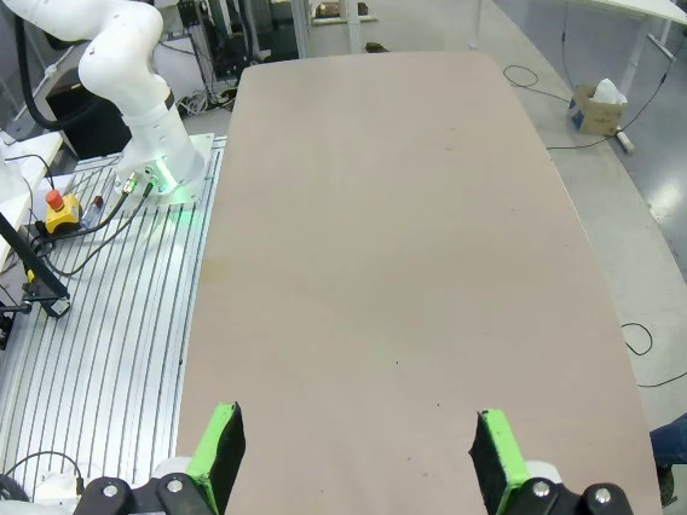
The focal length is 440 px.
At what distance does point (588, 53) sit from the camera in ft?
9.068

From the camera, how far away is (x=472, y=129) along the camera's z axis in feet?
2.528

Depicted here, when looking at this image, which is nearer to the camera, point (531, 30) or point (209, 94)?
point (209, 94)

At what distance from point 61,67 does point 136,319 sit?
15.238 ft

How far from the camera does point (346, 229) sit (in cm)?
64.7

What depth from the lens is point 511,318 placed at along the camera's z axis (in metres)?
0.540

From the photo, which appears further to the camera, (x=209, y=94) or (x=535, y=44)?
(x=535, y=44)

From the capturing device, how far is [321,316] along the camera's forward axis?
1.849ft

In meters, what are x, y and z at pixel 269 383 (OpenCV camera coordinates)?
(-0.092, 0.156, 0.512)

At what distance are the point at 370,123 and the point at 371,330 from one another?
43.0cm

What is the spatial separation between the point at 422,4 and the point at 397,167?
10.976 feet

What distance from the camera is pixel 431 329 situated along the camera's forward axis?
0.540 meters

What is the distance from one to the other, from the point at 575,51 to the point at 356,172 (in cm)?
310.2

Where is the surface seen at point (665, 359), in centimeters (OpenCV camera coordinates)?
(131.4, 39.1, 137.0)

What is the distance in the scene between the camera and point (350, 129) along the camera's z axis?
0.791 metres

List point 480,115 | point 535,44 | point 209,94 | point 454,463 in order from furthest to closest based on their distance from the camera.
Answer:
point 535,44 > point 209,94 > point 480,115 > point 454,463

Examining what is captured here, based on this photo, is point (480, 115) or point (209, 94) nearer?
point (480, 115)

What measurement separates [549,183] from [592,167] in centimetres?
167.3

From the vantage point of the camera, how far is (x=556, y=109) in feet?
7.545

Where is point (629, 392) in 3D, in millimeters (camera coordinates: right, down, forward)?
(376, 170, 458)

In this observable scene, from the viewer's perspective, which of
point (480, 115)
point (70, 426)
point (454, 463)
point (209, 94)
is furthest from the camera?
point (209, 94)

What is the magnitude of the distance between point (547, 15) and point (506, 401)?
4007mm

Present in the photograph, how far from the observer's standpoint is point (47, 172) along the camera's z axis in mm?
923
